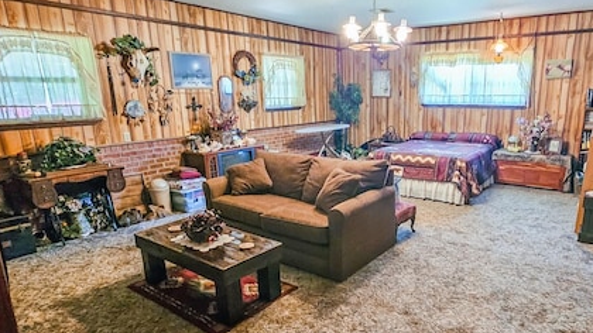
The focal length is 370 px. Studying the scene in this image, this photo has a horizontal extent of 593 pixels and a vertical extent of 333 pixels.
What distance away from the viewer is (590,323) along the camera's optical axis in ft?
6.76

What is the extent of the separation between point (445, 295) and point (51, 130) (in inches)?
166

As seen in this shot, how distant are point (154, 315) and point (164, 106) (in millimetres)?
3073

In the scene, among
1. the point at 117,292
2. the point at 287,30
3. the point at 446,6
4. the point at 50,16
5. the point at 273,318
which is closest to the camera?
the point at 273,318

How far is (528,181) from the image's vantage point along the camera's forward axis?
526 centimetres

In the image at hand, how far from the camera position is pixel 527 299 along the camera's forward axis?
2.39 meters

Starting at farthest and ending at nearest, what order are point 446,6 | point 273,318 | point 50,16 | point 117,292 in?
point 446,6 > point 50,16 > point 117,292 > point 273,318

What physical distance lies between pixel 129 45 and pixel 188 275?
2.87m

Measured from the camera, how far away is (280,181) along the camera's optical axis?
3.84 metres

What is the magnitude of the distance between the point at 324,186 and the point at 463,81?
446 cm

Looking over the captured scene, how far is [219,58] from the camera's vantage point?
5.64 meters

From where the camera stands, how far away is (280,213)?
3.22m

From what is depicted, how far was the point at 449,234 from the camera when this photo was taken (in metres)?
3.66

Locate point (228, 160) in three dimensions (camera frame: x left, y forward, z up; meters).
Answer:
(0.89, 5.32, 0.08)

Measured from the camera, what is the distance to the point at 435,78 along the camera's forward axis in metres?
6.63

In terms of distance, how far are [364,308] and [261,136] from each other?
429 centimetres

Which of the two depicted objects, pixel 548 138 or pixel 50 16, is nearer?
pixel 50 16

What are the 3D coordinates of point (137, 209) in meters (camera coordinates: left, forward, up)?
(1.82, 4.71, -0.52)

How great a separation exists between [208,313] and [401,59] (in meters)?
6.09

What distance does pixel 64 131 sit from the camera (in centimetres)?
437

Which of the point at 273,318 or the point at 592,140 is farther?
the point at 592,140

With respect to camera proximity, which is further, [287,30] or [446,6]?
[287,30]

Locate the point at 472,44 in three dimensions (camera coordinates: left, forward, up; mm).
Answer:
(-3126, 6134, 2161)
